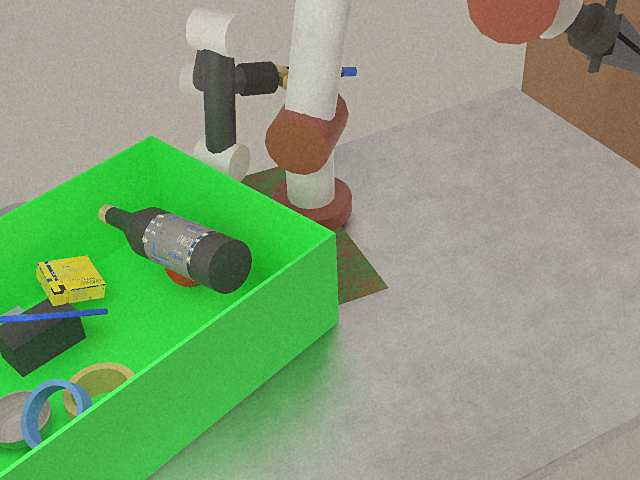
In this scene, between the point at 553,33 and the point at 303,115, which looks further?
the point at 303,115

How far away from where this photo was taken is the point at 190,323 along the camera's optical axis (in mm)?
1328

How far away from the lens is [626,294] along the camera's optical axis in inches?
53.00

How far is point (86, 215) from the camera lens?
1390mm

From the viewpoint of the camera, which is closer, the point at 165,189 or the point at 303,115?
the point at 303,115

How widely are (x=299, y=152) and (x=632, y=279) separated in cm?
55.6

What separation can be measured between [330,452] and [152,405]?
240mm

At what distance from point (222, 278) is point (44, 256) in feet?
1.13

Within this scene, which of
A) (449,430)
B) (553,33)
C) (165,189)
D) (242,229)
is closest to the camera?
(553,33)

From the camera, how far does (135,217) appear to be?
4.199 feet

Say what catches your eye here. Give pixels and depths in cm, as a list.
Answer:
- bottle (183,246): 119.7 cm
- phone (52,315): 113.5 cm

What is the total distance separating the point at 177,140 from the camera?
135.26 inches

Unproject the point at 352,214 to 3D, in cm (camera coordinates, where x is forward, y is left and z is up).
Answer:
(152.9, -5.6, 4.4)

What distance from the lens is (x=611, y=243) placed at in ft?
4.73

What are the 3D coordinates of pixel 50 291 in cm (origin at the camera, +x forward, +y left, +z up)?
(128.2, 39.2, -7.5)

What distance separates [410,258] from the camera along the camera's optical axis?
1.43 meters

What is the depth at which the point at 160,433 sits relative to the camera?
3.610 feet

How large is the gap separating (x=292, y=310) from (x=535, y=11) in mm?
500
